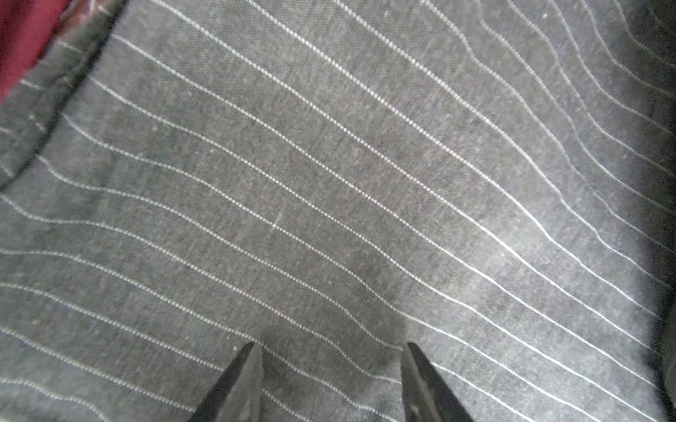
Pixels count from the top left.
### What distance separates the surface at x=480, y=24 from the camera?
about 97 millimetres

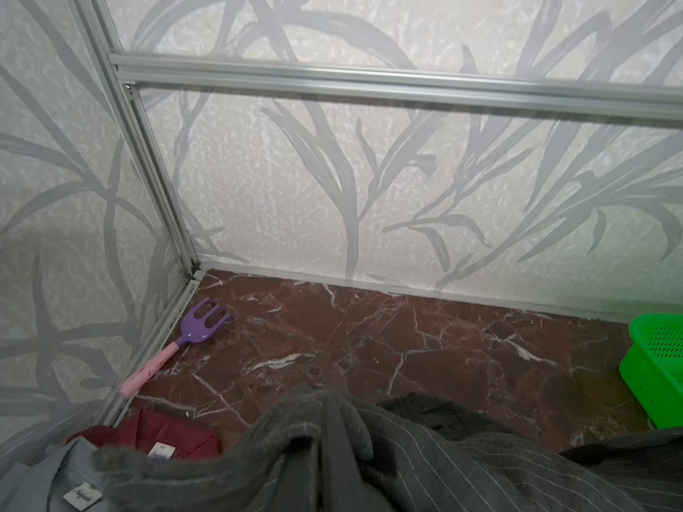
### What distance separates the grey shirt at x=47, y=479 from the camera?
about 311 millimetres

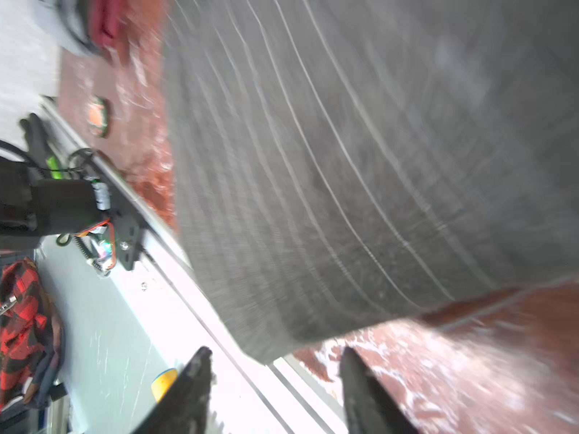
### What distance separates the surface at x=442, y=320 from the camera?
about 130 millimetres

